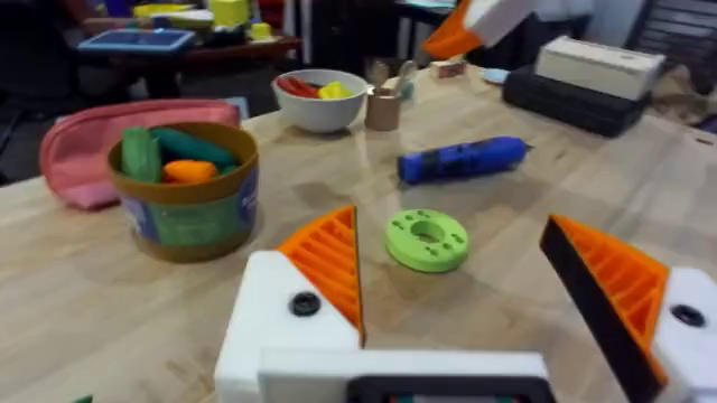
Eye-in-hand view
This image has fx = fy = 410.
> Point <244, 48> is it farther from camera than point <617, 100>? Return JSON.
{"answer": true}
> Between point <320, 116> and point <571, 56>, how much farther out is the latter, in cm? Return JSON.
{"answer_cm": 13.0}
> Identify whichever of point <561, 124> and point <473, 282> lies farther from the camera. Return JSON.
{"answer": "point <561, 124>"}
